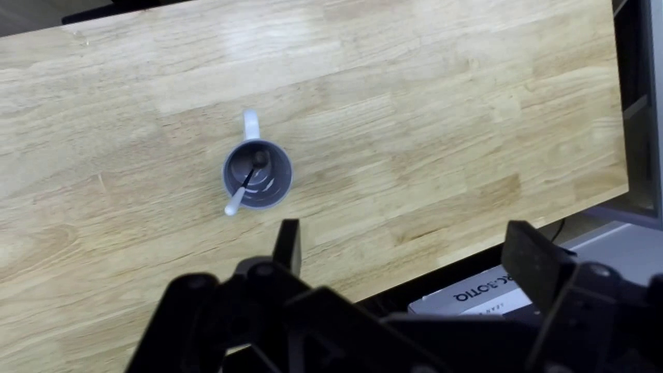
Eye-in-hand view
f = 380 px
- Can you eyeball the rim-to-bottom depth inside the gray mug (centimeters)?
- Approx. 11.4 centimeters
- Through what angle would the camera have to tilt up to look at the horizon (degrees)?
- Approx. 72°
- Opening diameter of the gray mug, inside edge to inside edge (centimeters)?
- Approx. 7.4 centimeters
